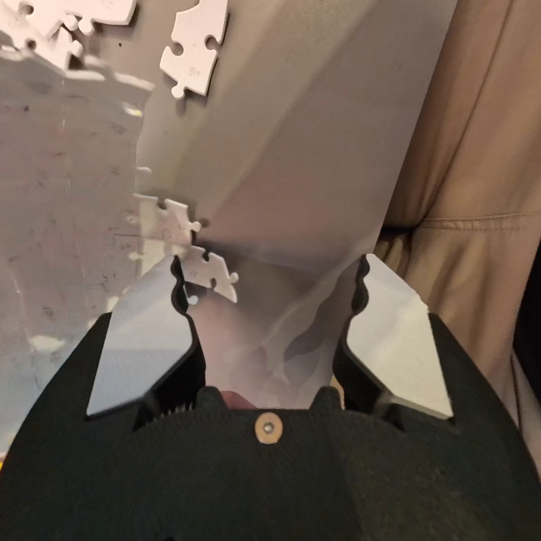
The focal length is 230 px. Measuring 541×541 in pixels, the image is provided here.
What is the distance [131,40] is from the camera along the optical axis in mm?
105

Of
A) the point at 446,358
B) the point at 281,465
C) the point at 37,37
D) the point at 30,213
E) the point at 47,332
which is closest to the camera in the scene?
the point at 281,465

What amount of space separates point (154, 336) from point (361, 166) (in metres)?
0.123

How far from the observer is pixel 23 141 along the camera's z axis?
0.389 ft

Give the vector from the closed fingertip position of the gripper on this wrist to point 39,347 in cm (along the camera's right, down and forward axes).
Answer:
(-16.2, 6.4, 1.6)

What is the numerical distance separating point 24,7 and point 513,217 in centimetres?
26.2

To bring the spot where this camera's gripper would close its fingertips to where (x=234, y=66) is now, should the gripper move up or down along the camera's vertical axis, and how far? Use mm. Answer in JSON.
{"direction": "up", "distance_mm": 86}

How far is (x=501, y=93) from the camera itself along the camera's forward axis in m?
0.123

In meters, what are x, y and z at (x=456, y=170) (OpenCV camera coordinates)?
(0.118, -0.064, 0.144)

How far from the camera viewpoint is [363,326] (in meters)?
0.078

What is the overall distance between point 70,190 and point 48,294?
70 mm

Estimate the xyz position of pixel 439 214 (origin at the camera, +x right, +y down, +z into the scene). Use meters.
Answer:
(0.120, -0.040, 0.162)

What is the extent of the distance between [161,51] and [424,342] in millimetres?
163

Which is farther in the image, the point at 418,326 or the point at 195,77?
the point at 195,77

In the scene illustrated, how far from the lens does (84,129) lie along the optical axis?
0.382 feet

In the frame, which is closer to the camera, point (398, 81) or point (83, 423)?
point (83, 423)

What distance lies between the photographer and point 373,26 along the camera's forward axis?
101 millimetres

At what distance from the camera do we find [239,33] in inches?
4.06

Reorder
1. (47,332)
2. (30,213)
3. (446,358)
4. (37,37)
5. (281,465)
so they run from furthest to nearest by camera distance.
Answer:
(47,332)
(30,213)
(37,37)
(446,358)
(281,465)

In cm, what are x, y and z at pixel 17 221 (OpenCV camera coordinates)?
(-14.7, -2.9, 13.2)

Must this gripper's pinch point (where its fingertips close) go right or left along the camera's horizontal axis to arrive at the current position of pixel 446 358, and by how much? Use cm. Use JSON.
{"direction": "right", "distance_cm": 5.2}

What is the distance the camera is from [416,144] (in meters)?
0.153

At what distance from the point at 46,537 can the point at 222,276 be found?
11.0 centimetres

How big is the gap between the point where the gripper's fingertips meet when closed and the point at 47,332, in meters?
0.162

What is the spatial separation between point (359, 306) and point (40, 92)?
18.3 centimetres

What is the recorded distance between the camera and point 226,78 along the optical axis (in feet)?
0.356

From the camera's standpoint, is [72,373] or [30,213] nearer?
[72,373]
